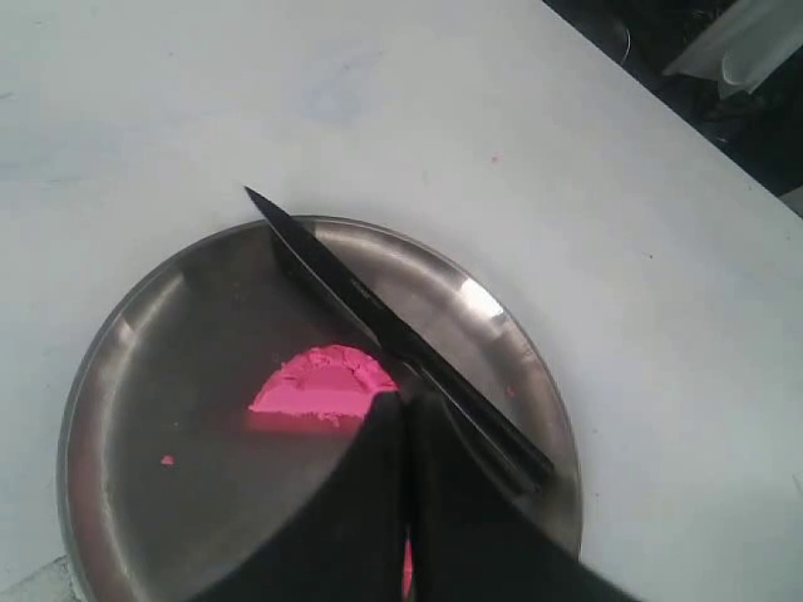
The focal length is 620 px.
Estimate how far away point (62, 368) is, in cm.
28.3
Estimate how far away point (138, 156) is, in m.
0.362
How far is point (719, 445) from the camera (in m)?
0.406
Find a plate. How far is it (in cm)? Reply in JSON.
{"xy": [171, 488], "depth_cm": 27.6}
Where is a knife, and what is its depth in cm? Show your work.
Position in the image: (528, 464)
Edges: (250, 197), (545, 482)
Apparent span = √((545 − 250)² + (482 − 197)²) = 410 px
Actual span ≈ 23.0 cm
Distance = focal length × actual span ÷ apparent span = 620 × 23.0 ÷ 410 = 34.8 cm
